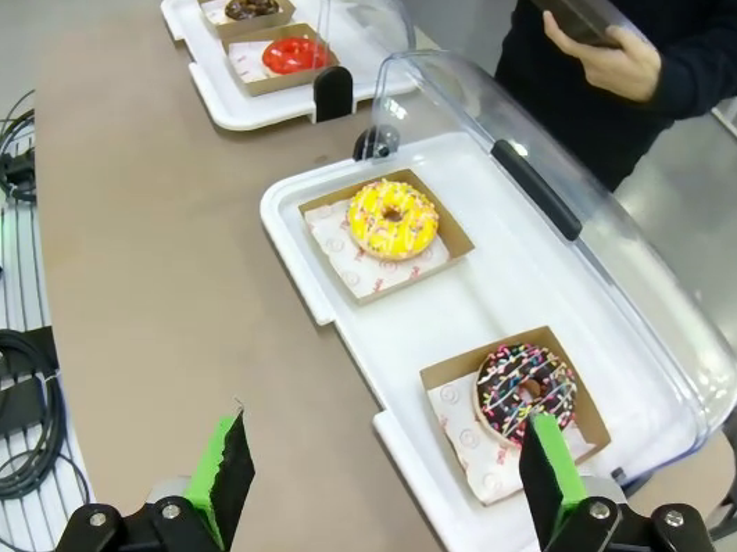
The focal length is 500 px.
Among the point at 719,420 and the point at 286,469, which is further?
the point at 286,469

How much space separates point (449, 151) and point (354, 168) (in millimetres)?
134

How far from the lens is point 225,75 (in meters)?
0.678

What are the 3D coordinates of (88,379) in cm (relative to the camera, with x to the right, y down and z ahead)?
(-26.9, 9.8, 42.4)

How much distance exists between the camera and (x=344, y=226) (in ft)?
1.769

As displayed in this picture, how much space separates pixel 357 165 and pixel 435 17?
2.530m

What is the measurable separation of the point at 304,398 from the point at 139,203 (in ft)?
1.007

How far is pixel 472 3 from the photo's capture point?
2.831 m

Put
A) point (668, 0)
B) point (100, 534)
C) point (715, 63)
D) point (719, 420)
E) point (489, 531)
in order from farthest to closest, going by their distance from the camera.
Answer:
point (668, 0) → point (715, 63) → point (489, 531) → point (719, 420) → point (100, 534)

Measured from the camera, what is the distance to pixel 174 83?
2.211ft

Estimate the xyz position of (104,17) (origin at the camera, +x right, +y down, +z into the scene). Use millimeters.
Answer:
(-512, -504, 791)

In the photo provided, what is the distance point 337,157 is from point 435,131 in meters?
0.124

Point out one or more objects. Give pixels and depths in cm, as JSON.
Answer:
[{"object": "sprinkled donut", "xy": [528, 391], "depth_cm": 41.7}]

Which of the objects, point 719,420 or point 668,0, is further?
point 668,0

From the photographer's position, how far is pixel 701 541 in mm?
73

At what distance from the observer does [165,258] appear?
50.6cm

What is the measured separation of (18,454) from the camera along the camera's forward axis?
495 mm

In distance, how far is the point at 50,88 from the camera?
663mm
